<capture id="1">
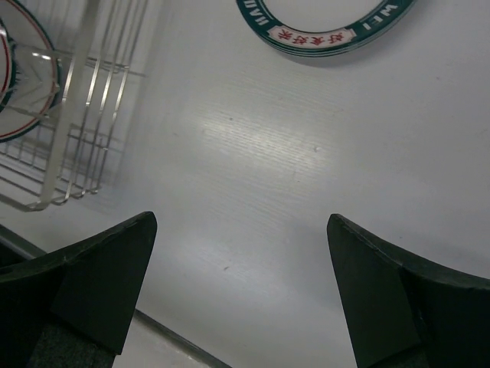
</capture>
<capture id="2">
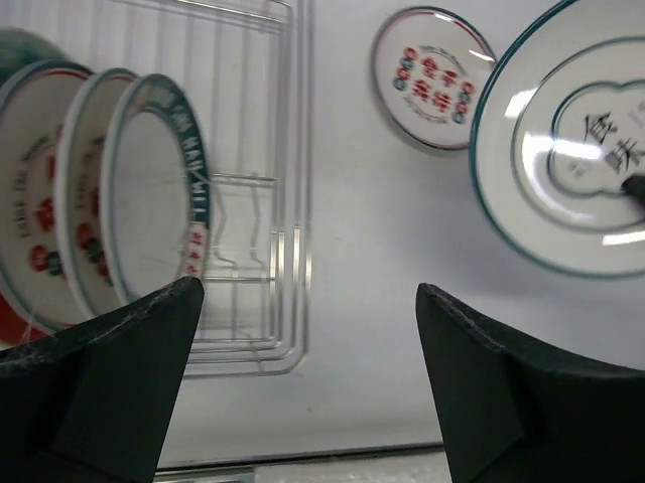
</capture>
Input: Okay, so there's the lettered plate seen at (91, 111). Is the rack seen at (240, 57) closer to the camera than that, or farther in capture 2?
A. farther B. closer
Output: A.
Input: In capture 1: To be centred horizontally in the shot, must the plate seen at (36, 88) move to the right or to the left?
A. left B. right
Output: B.
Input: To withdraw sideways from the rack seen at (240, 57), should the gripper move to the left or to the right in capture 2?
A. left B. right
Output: B.
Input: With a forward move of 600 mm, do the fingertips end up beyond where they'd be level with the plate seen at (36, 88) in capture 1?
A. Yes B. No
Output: A.
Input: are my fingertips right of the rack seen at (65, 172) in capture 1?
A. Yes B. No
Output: A.
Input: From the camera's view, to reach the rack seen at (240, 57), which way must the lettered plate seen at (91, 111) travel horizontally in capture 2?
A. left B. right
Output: B.
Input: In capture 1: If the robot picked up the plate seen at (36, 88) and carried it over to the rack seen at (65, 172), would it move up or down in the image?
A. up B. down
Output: B.
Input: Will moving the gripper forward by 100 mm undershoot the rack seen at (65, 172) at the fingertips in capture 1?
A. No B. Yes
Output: B.
